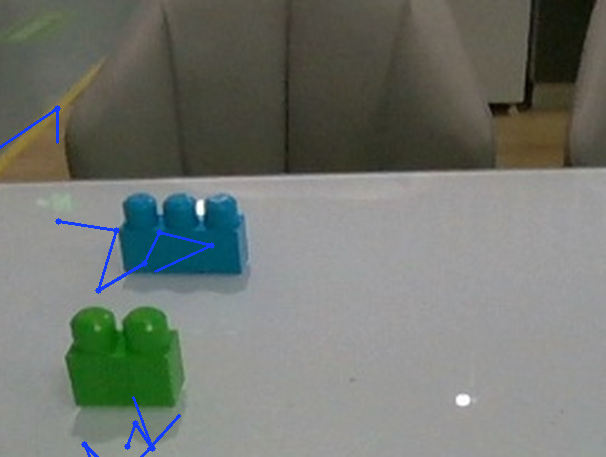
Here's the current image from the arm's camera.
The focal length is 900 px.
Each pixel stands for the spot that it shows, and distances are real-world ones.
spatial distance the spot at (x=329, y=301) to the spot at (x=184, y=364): 12.6 centimeters
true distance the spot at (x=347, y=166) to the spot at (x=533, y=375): 52.9 centimeters
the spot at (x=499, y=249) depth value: 72.9 centimeters
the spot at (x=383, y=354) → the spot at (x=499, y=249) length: 19.1 centimeters
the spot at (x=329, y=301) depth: 65.8 centimeters
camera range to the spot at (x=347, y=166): 105.3 centimeters
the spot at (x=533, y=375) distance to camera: 55.9 centimeters
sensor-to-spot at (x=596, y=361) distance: 56.9 centimeters
